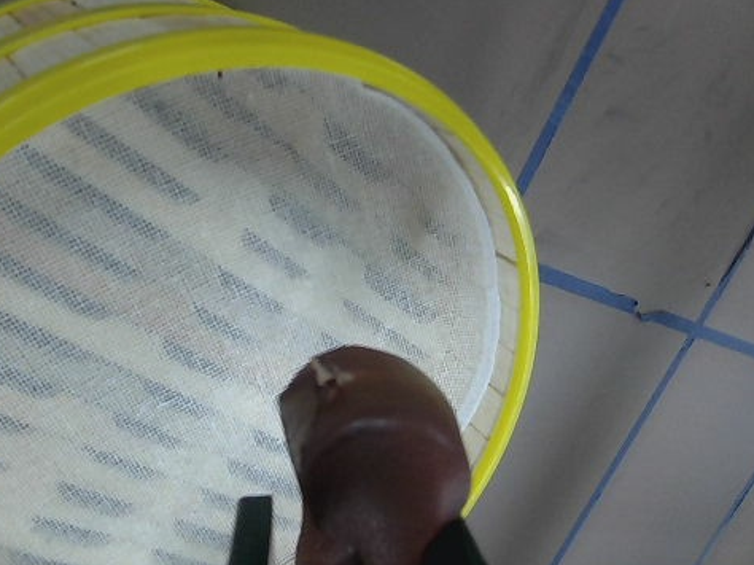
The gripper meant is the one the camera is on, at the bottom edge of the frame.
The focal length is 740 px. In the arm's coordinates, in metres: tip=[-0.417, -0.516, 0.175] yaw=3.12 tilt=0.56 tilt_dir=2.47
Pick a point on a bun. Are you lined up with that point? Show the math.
Bun: pixel (373, 475)
Spot straight below the gripper: (346, 542)
Offset right in the picture: about 0.002 m
Offset up in the picture: about 0.023 m
Picture right, in the arm's axes = (cos(yaw), sin(yaw)) = (cos(3.12), sin(3.12)) = (-1.000, 0.022)
Picture up, in the arm's axes = (-sin(yaw), cos(yaw)) = (-0.022, -1.000)
Move = offset right * picture right + offset up * picture up = 0.002 * (-1.000, 0.022) + 0.023 * (-0.022, -1.000) = (-0.003, -0.023) m
Target = tip + move = (-0.417, -0.516) + (-0.003, -0.023) = (-0.420, -0.539) m
Distance to move = sqrt((-0.003)^2 + (-0.023)^2) = 0.023 m
Lined up (within 0.02 m)? 0.023 >= 0.02, so no
